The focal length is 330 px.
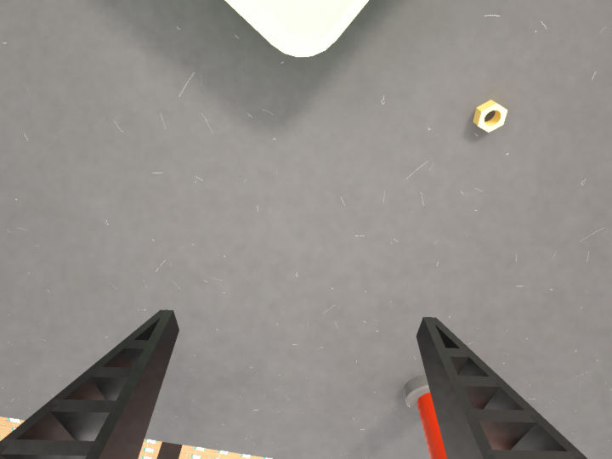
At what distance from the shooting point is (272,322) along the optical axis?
42.5cm

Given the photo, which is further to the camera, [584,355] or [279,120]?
[584,355]

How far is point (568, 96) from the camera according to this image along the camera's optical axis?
0.836 feet

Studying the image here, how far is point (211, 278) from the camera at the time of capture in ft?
1.242

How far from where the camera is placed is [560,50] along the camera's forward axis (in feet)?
0.775

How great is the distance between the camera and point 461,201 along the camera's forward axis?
0.312 m

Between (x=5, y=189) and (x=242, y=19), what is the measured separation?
0.275 meters

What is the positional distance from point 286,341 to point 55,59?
378mm

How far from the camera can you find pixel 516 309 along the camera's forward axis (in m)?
0.404

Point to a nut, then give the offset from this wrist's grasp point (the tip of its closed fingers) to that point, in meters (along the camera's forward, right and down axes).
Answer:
[495, 119], offset (0.140, 0.152, -0.121)

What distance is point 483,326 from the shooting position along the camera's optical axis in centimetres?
42.5

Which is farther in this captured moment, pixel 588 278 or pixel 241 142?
pixel 588 278

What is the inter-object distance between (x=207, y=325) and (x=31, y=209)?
8.97 inches

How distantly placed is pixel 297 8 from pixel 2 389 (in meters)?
0.710

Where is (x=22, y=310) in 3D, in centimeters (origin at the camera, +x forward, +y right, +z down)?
(41.7, -35.7, 10.2)

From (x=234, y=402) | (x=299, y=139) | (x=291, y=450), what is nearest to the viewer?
(x=299, y=139)

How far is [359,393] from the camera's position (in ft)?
1.737

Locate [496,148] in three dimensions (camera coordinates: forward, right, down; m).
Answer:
(0.281, 0.162, -0.069)
